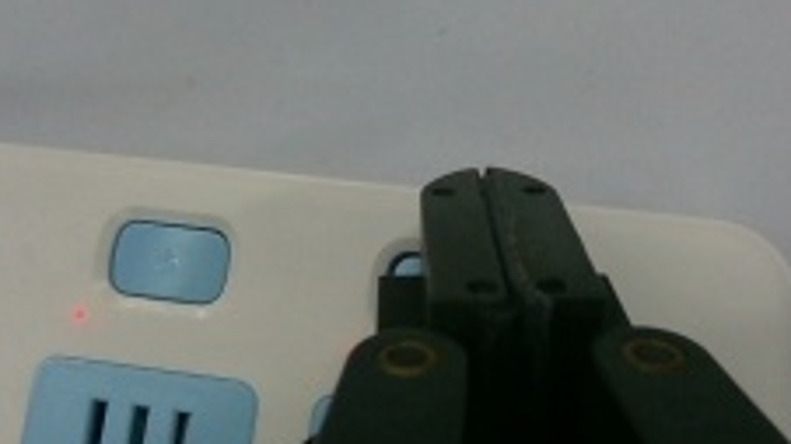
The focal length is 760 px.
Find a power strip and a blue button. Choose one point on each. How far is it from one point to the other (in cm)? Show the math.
Power strip: at (8, 319), depth ≈ 11.4 cm
Blue button: at (169, 260), depth ≈ 11.4 cm
Offset across the image ≈ 2.6 cm
Depth offset = 11.4 − 11.4 = 0.0 cm
Total distance = √(offset across the image² + depth offset²) = √(2.6² + 0.0²) = 2.6 cm
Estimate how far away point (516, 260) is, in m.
0.083
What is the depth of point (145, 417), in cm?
11.1
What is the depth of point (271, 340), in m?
0.111
